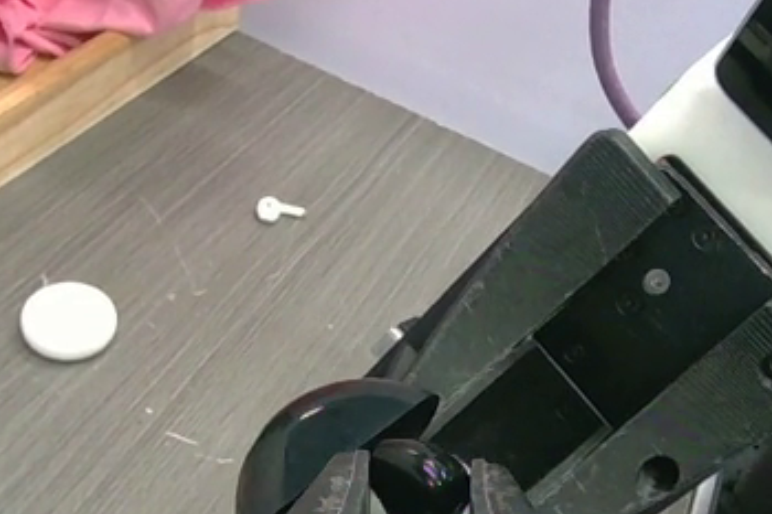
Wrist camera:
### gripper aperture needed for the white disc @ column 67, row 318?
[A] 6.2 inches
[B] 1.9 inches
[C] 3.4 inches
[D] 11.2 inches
B

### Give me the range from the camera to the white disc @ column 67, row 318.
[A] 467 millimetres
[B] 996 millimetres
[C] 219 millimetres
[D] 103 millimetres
A

